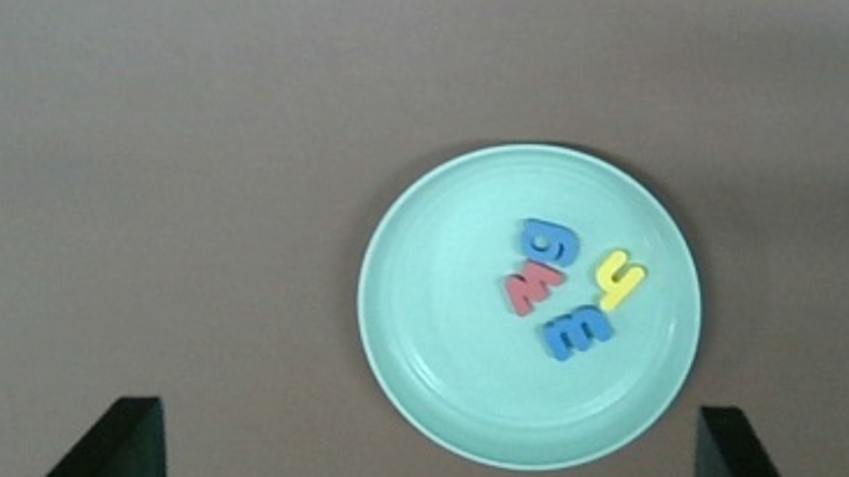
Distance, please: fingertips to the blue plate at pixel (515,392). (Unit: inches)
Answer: 16.1
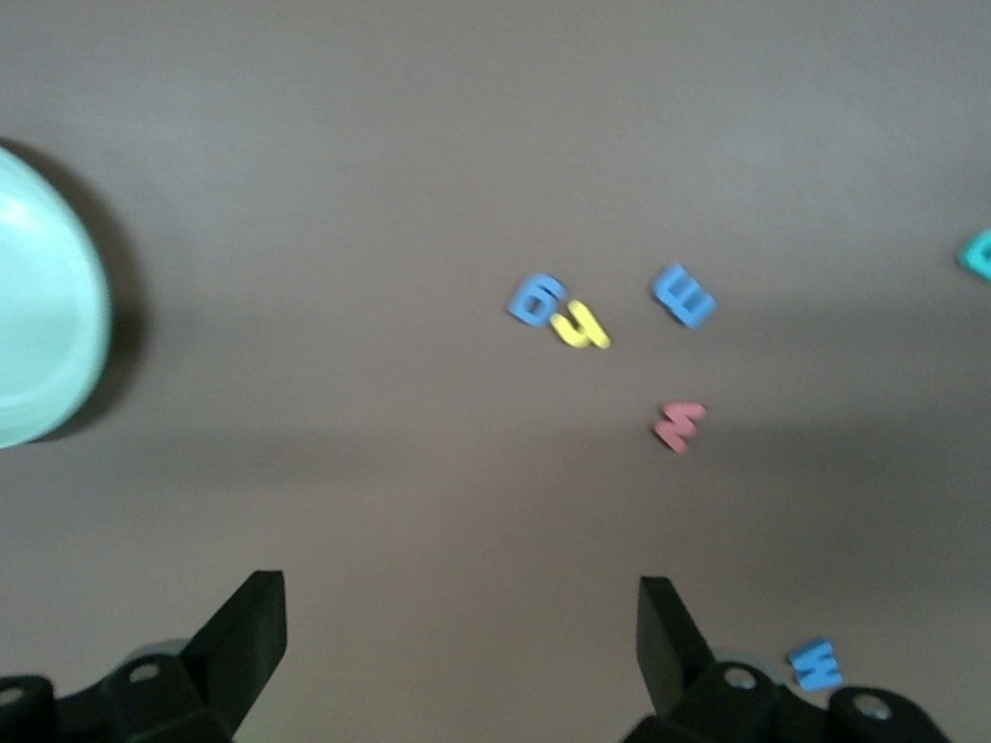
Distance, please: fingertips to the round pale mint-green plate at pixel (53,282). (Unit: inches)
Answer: 14.4
